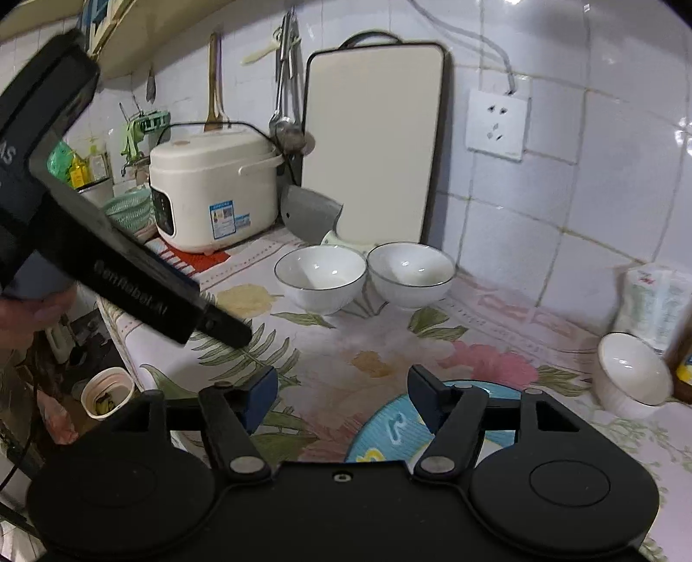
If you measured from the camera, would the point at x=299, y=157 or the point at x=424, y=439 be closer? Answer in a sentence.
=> The nearer one is the point at x=424, y=439.
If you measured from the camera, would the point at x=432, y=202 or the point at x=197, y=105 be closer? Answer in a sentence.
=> The nearer one is the point at x=432, y=202.
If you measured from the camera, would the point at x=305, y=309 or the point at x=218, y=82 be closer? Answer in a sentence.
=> The nearer one is the point at x=305, y=309.
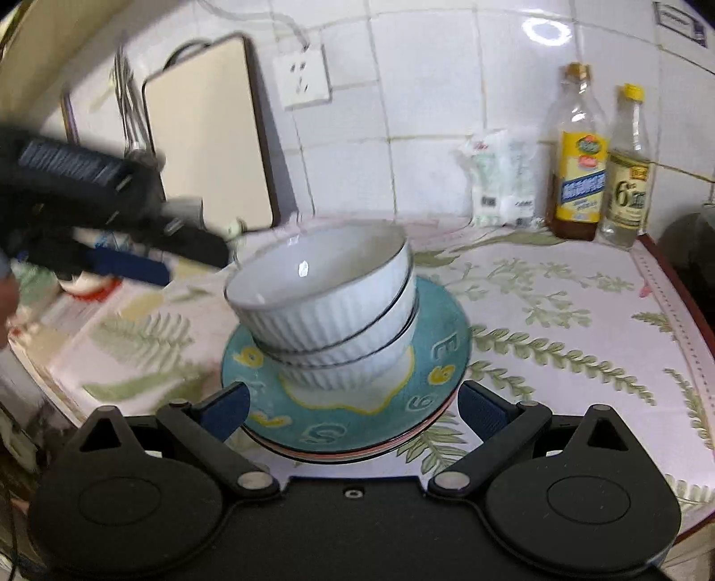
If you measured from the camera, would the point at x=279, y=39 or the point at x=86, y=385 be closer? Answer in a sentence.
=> The nearer one is the point at x=86, y=385.
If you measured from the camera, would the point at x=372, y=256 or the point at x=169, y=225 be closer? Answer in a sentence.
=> The nearer one is the point at x=169, y=225.
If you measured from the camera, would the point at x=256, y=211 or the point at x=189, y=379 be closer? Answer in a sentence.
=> The nearer one is the point at x=189, y=379.
